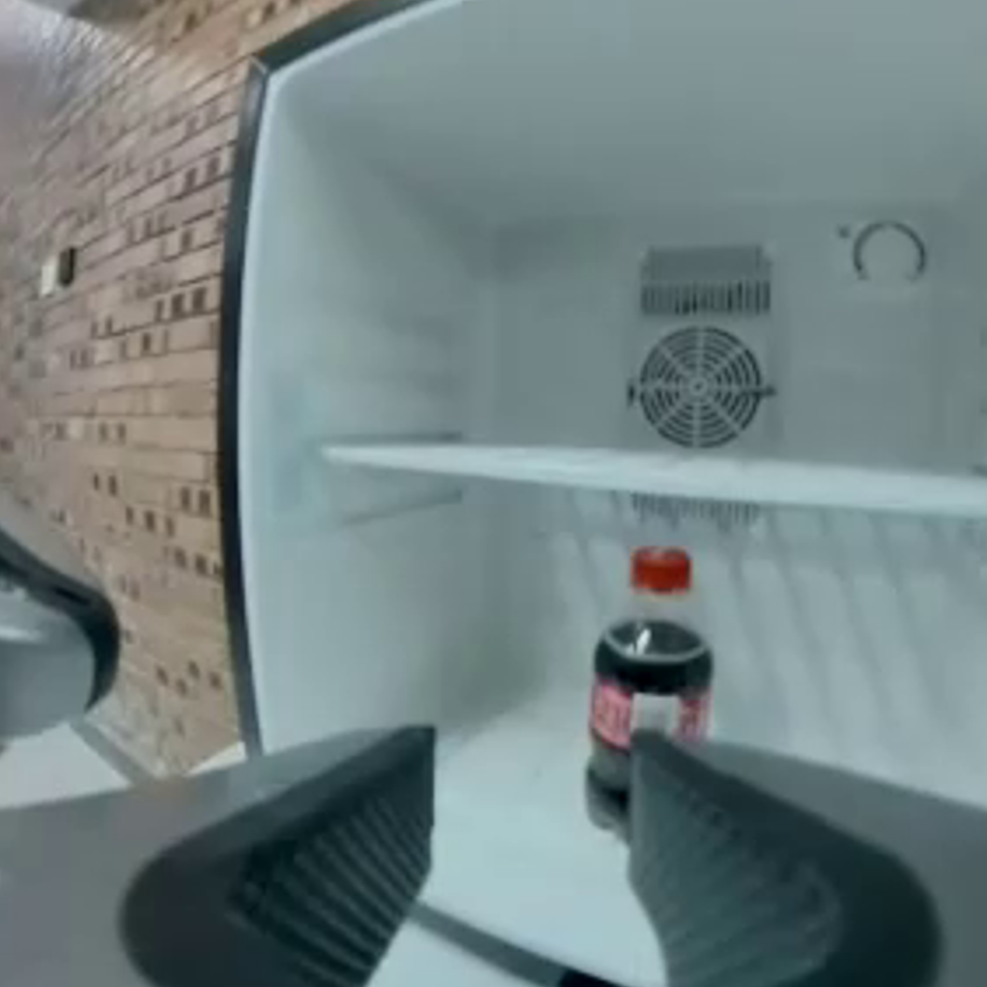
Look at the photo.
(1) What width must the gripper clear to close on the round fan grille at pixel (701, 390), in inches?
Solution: Probably around 3.2 in.
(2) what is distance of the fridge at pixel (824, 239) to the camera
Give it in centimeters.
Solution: I'd estimate 29.7 cm.
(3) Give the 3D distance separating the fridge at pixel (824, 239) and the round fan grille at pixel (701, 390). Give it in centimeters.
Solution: About 12.9 cm.
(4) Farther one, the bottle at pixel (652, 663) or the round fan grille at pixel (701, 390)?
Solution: The round fan grille, by depth.
